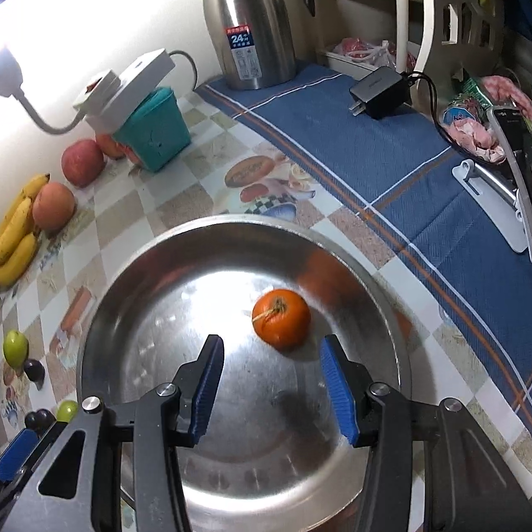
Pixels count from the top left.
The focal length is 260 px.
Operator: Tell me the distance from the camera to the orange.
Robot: approximately 14.7 cm
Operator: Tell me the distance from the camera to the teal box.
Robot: approximately 23.2 cm
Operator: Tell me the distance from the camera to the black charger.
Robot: approximately 22.0 cm
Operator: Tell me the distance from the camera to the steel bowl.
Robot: approximately 18.9 cm
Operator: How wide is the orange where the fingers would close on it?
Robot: approximately 3.8 cm
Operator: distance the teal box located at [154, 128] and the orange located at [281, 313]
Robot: approximately 24.6 cm
